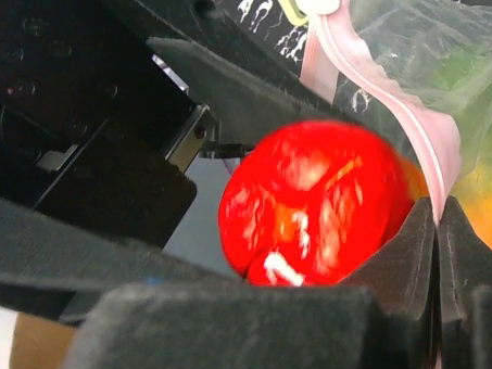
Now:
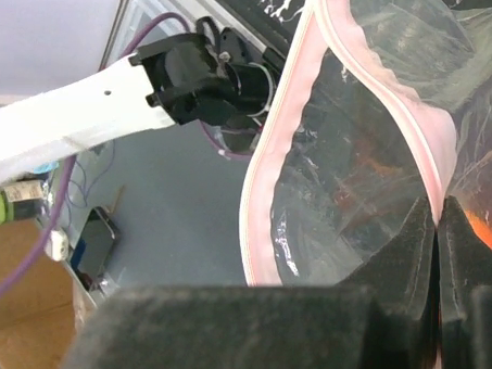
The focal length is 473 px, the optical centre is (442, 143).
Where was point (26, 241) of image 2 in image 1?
hidden
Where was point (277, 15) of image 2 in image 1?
[292, 56]
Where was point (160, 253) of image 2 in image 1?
hidden
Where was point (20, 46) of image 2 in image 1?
hidden
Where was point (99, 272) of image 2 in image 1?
hidden
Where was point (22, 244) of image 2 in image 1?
hidden
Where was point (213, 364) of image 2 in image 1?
on the gripper
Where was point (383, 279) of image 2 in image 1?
on the gripper
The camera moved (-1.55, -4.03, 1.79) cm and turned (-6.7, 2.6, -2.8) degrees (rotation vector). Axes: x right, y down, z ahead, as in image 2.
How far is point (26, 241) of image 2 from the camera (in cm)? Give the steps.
In image 1: hidden, so can't triangulate
Depth ≈ 101.7 cm
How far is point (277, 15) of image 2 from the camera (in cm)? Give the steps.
In image 1: (292, 56)
Lens distortion: small
Corrected for the turn = (292, 56) rotated by (6.7, -2.6, 2.8) degrees = (269, -13)
Shift in y = -13 − 15 = -28 px
Pixels from centre = -13 − 143 = -156 px
Depth = (focal length × move down − pixels from centre × move ahead) / shift = (473 × (-4.03) − (-156) × 1.79) / (-28) = (-1906.19 − (-279.24)) / (-28) = -1626.95 / (-28) = 58.1 cm
